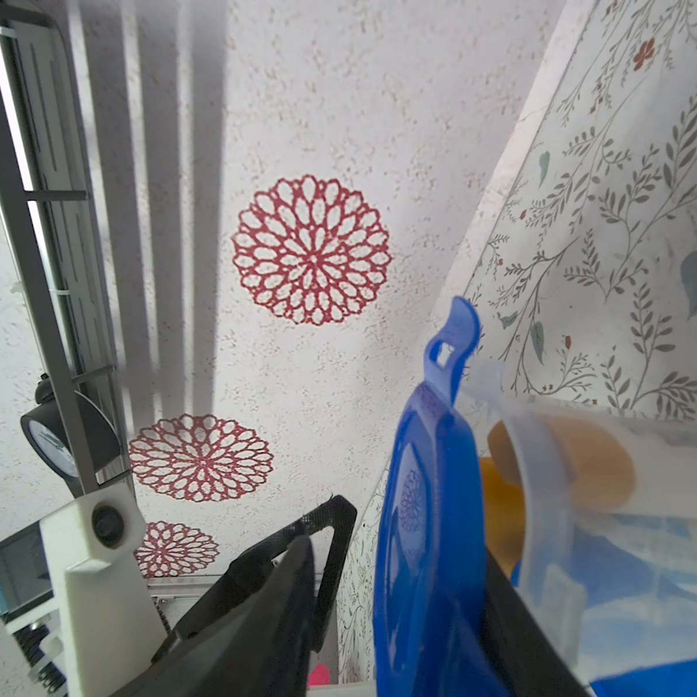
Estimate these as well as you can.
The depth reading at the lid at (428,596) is seven centimetres.
